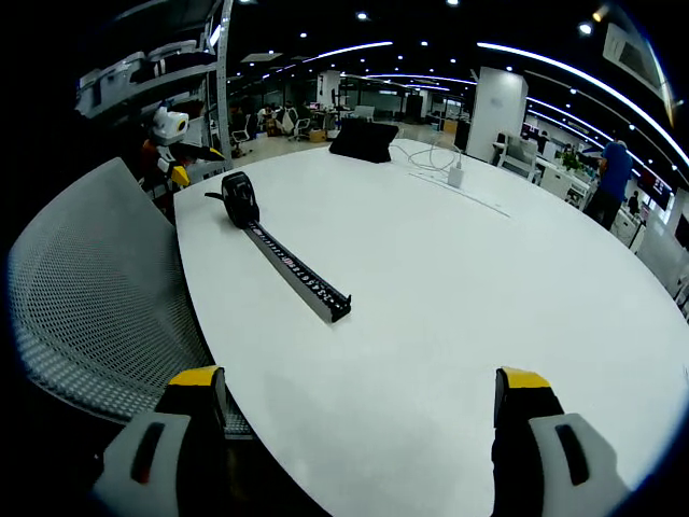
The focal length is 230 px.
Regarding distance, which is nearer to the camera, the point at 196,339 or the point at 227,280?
the point at 196,339

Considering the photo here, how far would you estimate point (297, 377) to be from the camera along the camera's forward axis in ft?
0.58

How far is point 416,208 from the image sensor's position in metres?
0.43

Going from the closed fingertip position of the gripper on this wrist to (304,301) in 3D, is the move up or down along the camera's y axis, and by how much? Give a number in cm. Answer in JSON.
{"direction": "up", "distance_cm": 2.3}

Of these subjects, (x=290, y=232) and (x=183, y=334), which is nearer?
(x=183, y=334)

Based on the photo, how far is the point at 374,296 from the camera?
0.25 meters

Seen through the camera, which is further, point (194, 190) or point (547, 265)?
point (194, 190)

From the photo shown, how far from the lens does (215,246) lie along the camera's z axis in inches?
12.48

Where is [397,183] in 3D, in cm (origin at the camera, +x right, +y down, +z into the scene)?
(11.1, -19.9, 52.9)

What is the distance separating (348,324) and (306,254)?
0.12 m

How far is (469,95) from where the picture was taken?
12.778 ft

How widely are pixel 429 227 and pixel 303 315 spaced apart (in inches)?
10.16

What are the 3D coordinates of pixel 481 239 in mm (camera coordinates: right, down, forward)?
(225, -44, 353)

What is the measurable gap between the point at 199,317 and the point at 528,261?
0.49 meters

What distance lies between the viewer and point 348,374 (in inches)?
7.15

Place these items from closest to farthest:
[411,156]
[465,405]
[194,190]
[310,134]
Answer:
1. [465,405]
2. [194,190]
3. [411,156]
4. [310,134]

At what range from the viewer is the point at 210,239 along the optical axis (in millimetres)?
331

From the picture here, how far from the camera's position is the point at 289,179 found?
54.1cm

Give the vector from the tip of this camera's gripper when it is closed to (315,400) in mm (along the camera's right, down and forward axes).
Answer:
(-34, 48, 36)

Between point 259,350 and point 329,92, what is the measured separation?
22.460 feet

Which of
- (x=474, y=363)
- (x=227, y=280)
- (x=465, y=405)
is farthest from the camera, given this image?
(x=227, y=280)

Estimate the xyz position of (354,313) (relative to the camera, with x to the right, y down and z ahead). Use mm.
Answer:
(2, 50, 233)

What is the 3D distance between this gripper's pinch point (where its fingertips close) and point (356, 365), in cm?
6.8

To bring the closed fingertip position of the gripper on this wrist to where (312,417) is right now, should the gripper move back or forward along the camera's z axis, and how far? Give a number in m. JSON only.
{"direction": "forward", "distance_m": 0.025}

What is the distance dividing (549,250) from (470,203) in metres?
0.22

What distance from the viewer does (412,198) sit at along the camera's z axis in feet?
1.51

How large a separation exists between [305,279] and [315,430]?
15.7 centimetres
